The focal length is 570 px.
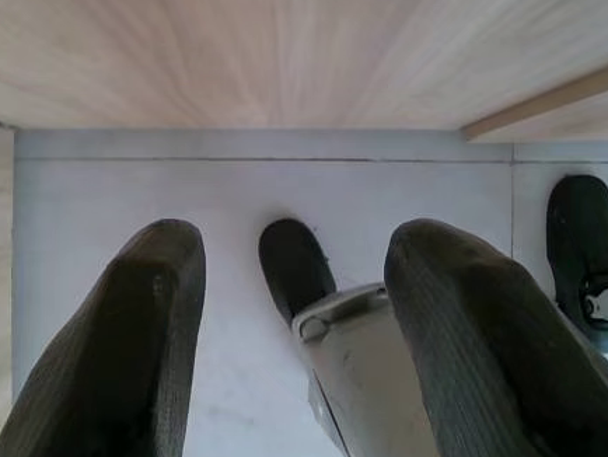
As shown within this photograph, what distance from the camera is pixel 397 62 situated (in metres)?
0.341

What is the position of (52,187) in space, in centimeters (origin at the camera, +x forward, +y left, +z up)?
(64.8, 29.6, 4.8)

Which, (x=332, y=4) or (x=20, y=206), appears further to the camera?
(x=20, y=206)

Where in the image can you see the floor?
(226, 285)

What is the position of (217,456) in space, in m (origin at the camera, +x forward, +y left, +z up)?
(0.686, 0.103, -0.271)

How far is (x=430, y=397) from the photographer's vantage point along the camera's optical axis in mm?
92

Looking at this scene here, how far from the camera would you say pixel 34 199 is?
2.126ft

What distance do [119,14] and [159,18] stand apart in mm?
18

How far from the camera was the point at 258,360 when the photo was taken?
2.222 feet

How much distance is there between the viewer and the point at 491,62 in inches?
13.40

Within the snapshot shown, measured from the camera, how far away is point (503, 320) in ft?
0.229

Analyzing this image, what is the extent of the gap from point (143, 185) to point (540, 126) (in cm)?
42.1

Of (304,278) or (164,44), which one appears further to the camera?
(304,278)

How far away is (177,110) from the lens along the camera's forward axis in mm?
516

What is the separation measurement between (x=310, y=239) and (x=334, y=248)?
3.4 centimetres

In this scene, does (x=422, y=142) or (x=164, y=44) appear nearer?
(x=164, y=44)

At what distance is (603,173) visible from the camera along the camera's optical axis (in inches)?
26.58

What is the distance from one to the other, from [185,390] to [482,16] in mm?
234
